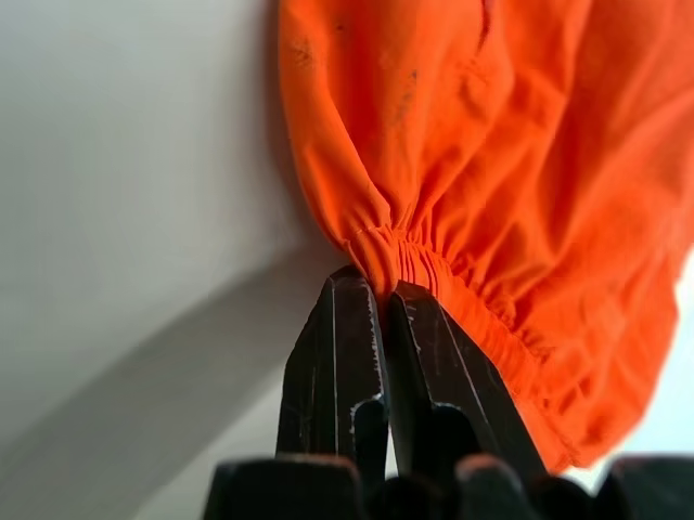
**Using depth, how far is the gathered waistband seen at (x=413, y=255) from the spot at pixel (x=335, y=386)?**
roughly 49 millimetres

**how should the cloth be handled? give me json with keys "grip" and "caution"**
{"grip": "pinch the gathered edge firmly between the jaws", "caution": "move slowly so the fabric doesn't slip or snag"}

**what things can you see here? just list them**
orange fabric item, black gripper jaws, pale surface

**Find the depth of the gathered waistband seen at (x=413, y=255).**
The depth is 102 millimetres.

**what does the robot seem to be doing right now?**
it seems to be gripping a piece of orange fabric by its gathered edge.

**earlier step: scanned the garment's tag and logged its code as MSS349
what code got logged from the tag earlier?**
MSS349

